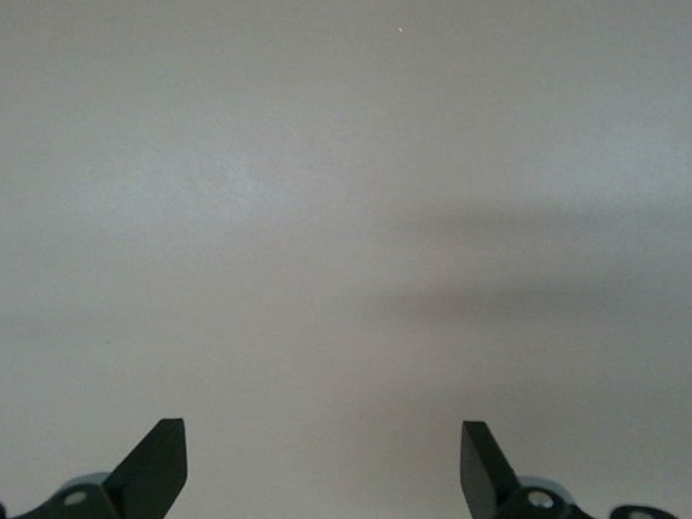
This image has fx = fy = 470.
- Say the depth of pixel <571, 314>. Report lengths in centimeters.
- Looks like 52.4 cm.
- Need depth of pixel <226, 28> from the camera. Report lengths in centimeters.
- Somewhere near 50.7 cm.
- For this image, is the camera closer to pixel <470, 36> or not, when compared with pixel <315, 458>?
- yes
